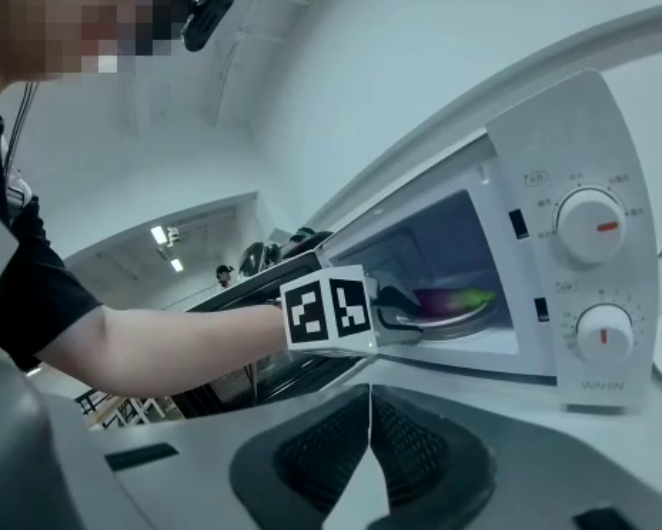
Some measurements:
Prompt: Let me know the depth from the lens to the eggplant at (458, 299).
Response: approximately 26.4 cm

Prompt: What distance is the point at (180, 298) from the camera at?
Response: approximately 422.9 cm

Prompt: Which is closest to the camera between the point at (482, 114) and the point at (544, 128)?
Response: the point at (544, 128)

